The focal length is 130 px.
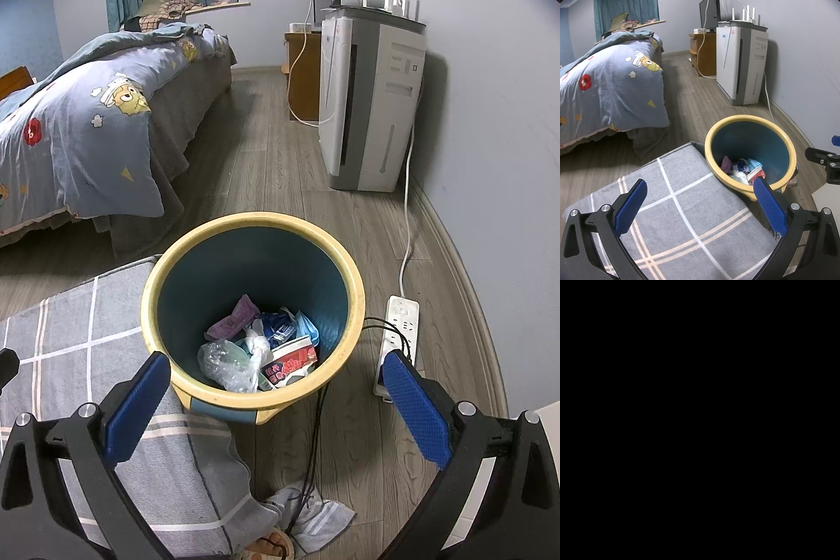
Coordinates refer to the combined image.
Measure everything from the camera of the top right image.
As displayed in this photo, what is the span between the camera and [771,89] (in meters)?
0.805

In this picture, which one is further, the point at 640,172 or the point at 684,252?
the point at 640,172

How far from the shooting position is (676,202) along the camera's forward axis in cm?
27.1

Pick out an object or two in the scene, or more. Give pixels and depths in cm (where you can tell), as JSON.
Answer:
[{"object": "small wooden cabinet", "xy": [702, 54], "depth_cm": 114.5}, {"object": "bed", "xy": [593, 90], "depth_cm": 38.6}, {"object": "grey checked cushion", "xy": [679, 215], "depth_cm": 25.1}, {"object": "router", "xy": [743, 15]}]

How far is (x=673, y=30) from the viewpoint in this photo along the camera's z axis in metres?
2.025

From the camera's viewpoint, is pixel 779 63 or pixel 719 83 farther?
pixel 719 83

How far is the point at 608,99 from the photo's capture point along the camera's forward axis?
1.352 ft

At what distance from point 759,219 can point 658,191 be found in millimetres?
397

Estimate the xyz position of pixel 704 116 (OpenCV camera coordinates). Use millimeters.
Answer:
(30, -152, 844)

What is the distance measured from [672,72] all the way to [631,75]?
126.5 cm

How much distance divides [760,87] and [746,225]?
0.901m

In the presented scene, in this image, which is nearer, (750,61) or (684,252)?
(684,252)

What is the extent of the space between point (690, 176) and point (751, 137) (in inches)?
10.37

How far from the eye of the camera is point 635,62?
39.4 cm

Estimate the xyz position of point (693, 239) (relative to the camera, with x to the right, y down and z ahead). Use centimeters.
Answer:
(-1.3, 20.1, 21.3)

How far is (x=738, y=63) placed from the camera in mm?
691

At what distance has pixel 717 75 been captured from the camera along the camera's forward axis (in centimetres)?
104.3

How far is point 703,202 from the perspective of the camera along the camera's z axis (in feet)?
0.882
